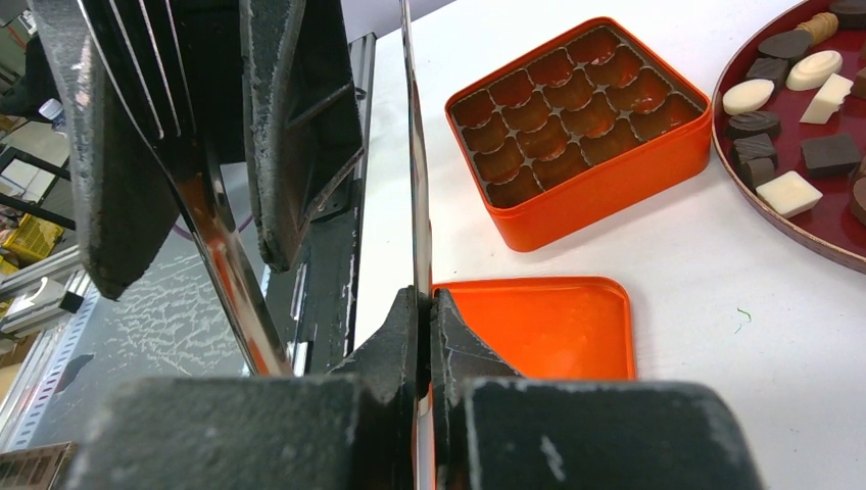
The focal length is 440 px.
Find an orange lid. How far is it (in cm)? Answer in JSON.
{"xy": [551, 322], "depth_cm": 33.9}
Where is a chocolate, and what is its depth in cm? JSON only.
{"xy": [831, 153], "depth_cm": 29.8}
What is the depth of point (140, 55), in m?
0.114
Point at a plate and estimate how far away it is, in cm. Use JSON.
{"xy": [825, 229], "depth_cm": 28.6}
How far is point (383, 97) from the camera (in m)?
0.638
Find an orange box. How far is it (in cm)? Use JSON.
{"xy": [581, 123], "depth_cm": 39.5}
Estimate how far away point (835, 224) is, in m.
0.285
